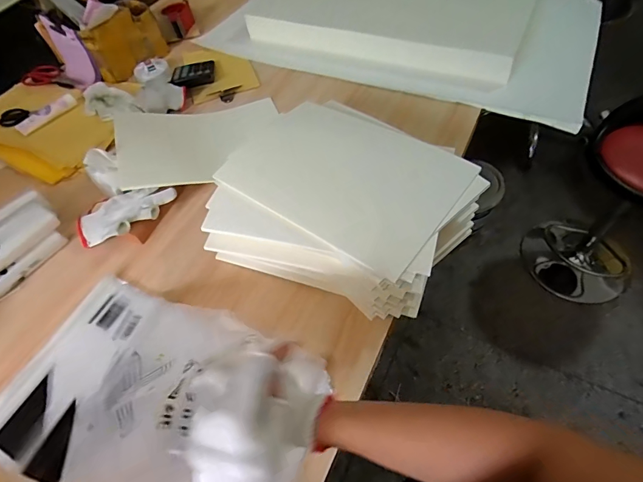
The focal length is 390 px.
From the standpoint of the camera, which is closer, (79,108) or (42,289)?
(42,289)

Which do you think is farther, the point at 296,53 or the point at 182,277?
the point at 296,53

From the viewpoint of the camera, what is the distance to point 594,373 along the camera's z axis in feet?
4.14

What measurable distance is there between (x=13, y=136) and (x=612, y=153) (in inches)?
62.73

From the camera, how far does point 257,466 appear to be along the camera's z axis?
0.29 m

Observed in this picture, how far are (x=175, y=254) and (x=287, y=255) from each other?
251 millimetres

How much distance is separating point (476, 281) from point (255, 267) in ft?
3.65

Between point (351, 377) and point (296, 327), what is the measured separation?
4.44 inches

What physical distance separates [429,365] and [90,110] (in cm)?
127.1

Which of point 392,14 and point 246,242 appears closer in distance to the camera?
point 246,242

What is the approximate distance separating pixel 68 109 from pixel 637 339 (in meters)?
1.81

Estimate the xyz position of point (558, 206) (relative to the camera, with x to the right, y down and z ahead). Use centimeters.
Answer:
(99.8, -14.4, 162.1)

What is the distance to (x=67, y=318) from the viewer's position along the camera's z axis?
2.190ft

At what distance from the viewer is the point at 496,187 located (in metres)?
1.51

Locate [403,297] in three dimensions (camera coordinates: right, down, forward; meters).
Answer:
(0.123, 0.085, 0.580)

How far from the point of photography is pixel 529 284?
1.48 meters

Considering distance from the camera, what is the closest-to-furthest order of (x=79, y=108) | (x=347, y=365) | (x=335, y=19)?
(x=347, y=365) < (x=79, y=108) < (x=335, y=19)

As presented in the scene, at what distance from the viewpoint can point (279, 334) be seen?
23.88 inches

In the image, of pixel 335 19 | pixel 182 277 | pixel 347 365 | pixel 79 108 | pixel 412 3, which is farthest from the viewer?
pixel 335 19

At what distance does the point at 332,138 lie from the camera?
27.45 inches

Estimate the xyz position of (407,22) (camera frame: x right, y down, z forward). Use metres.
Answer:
(0.238, -0.605, 1.067)

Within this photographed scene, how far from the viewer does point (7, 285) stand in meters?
0.70

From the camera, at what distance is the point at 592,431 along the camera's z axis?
1189mm
